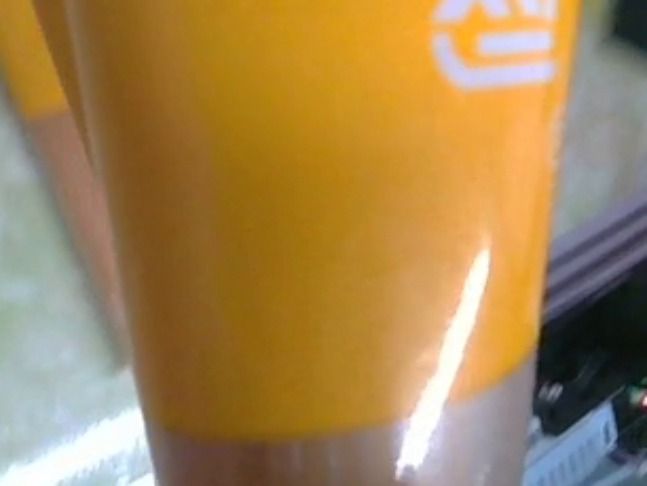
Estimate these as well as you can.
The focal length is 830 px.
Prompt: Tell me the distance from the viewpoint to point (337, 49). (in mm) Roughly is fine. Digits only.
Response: 44

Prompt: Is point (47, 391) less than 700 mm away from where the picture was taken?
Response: Yes.

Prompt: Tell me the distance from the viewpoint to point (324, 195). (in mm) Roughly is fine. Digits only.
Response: 45

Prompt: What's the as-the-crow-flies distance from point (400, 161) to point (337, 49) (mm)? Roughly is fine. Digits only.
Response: 7

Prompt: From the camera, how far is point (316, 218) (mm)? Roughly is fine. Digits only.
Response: 46

